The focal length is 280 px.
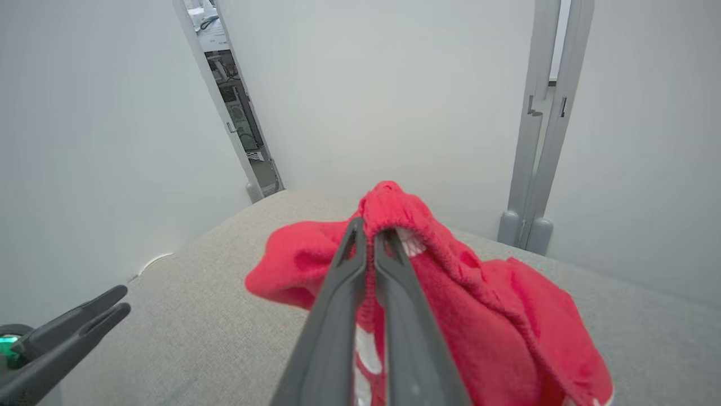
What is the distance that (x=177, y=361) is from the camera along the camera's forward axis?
0.33m

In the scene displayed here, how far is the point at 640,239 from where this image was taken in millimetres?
499

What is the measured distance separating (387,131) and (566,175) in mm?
415

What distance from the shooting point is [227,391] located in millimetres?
283

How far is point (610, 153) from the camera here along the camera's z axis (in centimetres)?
46.5

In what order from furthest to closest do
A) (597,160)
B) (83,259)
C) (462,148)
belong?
1. (83,259)
2. (462,148)
3. (597,160)

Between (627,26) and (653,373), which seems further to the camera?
(627,26)

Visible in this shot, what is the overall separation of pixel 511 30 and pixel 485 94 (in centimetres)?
11.5

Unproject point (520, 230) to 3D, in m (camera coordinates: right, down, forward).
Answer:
(0.382, 0.067, 0.655)

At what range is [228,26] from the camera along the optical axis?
93.5cm

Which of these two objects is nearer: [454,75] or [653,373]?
[653,373]

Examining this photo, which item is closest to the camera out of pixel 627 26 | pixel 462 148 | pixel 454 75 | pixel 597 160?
pixel 627 26

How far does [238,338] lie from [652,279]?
0.74 meters

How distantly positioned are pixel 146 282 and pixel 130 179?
0.44 metres

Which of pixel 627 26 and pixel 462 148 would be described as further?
pixel 462 148

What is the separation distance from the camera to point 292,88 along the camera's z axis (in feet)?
2.97

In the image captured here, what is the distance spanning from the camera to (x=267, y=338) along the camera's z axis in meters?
0.32

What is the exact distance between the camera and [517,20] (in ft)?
1.50

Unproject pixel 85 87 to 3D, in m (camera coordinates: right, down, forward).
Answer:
(-0.646, -0.273, 0.626)

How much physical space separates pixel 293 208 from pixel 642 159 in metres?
0.62

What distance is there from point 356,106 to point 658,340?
72.2cm

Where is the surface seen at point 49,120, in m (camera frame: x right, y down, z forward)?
(-0.708, -0.188, 0.598)

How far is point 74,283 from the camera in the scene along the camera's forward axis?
715mm
